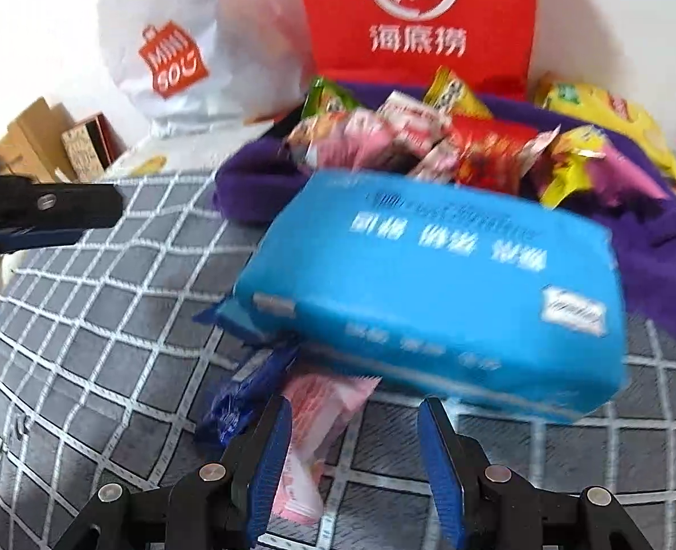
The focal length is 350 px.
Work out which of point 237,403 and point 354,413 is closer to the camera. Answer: Point 237,403
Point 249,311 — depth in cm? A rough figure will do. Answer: 14 cm
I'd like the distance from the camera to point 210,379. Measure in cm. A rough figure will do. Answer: 17 cm
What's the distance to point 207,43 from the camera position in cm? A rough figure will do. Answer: 30 cm
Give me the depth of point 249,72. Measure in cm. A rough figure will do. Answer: 34 cm
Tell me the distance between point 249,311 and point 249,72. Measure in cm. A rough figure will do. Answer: 32 cm
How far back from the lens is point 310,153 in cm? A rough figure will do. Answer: 22 cm
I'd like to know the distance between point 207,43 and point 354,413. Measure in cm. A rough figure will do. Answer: 38 cm
